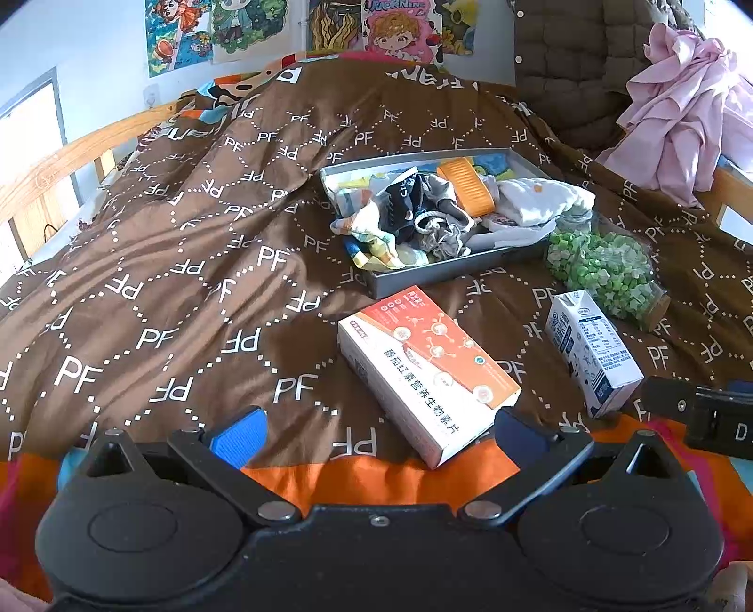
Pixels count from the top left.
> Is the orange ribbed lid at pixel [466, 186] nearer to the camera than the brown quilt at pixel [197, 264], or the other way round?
The brown quilt
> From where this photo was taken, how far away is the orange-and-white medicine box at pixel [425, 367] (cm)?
Roughly 25.2 centimeters
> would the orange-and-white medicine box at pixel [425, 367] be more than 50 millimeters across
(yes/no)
Yes
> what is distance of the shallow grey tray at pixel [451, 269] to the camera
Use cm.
Roughly 38.3 centimeters
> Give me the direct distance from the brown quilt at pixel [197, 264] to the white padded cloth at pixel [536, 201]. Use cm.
Roughly 40.9 centimeters
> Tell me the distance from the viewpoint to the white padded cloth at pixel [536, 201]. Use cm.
Roughly 39.3 centimeters
